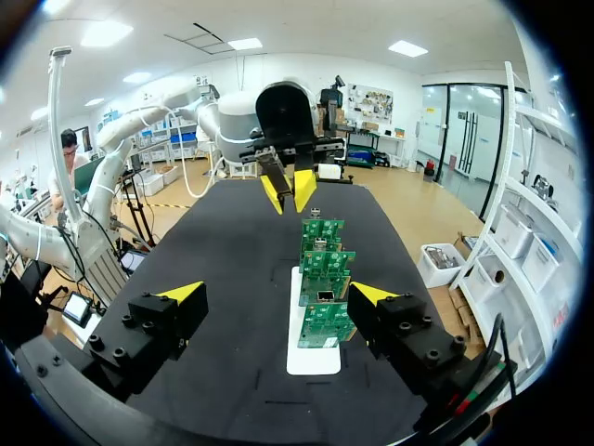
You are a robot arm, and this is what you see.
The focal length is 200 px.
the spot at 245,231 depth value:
523mm
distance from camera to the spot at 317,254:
235mm
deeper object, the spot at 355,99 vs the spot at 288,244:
the spot at 355,99
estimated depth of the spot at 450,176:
2839mm
